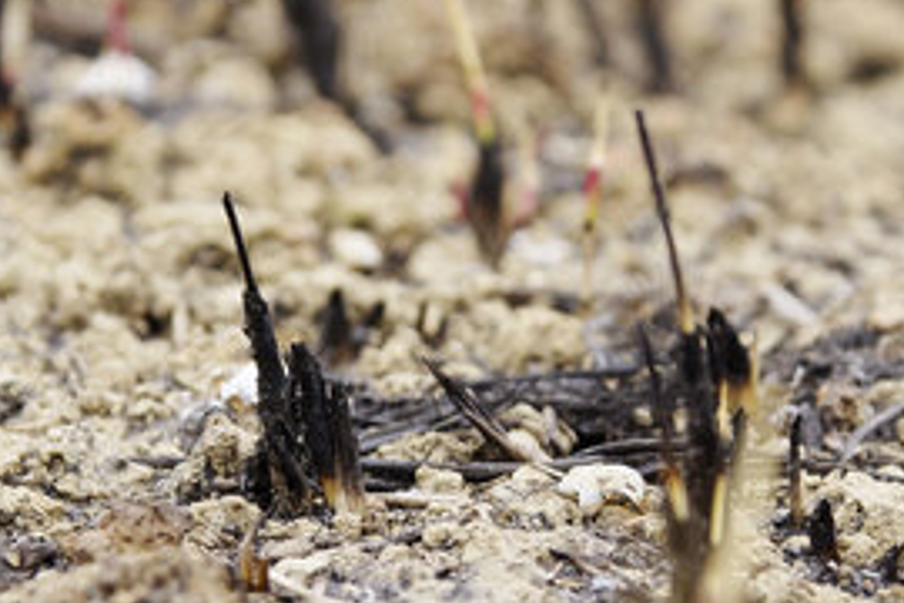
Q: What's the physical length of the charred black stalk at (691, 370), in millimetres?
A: 60
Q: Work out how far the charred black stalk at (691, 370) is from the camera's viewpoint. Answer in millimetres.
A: 258
